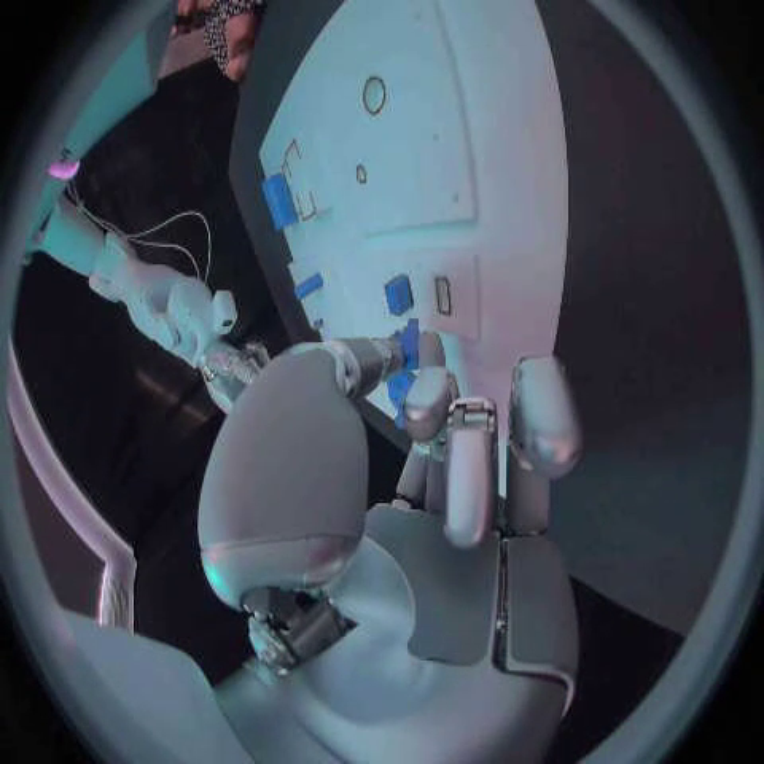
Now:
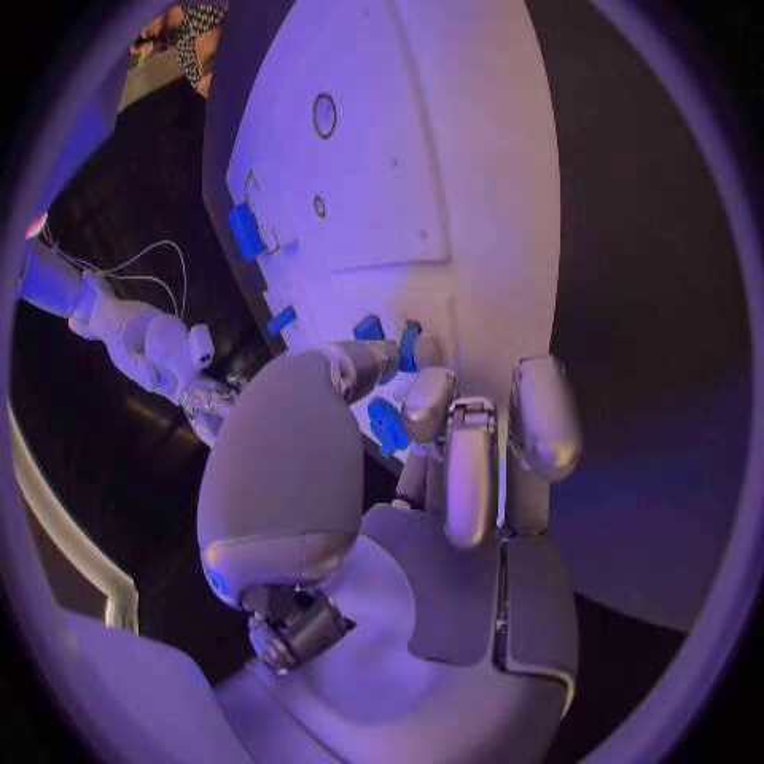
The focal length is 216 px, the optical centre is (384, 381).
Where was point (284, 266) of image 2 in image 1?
[316, 233]
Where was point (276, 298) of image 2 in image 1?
[303, 267]
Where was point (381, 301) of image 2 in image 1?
[411, 262]
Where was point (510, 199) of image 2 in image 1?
[528, 173]
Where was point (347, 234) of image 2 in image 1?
[385, 199]
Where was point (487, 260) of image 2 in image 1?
[509, 223]
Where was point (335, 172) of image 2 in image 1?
[378, 144]
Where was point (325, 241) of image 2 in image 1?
[362, 206]
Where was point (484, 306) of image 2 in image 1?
[505, 264]
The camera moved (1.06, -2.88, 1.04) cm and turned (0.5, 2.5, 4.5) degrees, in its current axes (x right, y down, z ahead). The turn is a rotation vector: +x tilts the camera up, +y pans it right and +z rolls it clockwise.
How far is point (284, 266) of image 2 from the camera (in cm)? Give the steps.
In image 1: (316, 233)
Lens distortion: too large to triangulate
Depth ≈ 22.8 cm
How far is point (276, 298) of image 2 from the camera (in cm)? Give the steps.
In image 1: (303, 267)
Lens distortion: too large to triangulate
Depth ≈ 29.3 cm
